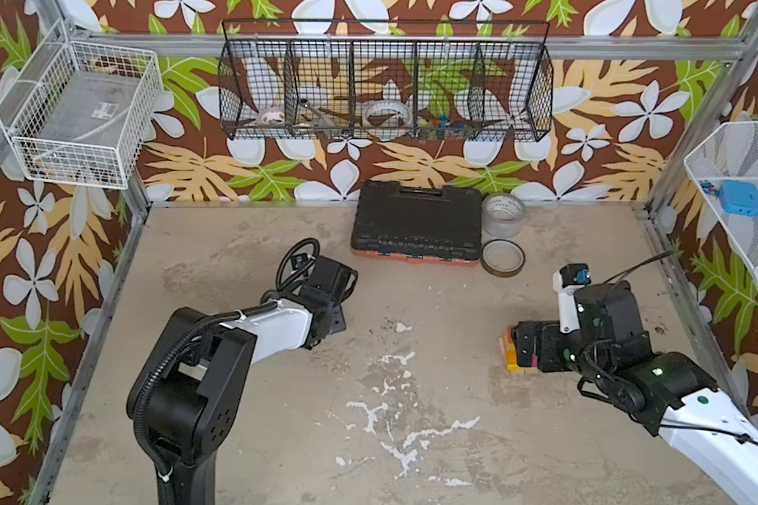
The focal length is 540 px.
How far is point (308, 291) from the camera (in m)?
0.815
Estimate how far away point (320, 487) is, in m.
0.843
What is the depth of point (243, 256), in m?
1.139
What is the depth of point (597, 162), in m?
1.178
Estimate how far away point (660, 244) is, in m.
1.219
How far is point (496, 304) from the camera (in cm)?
106.6
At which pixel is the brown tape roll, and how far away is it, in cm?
(499, 258), 112.3 cm
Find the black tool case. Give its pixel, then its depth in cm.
(443, 225), 113.7 cm
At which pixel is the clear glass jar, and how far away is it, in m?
(502, 215), 1.207 m
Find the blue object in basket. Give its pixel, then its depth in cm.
(736, 197), 87.5 cm
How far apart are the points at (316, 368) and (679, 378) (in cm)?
59.2
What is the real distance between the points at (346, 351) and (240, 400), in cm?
43.7
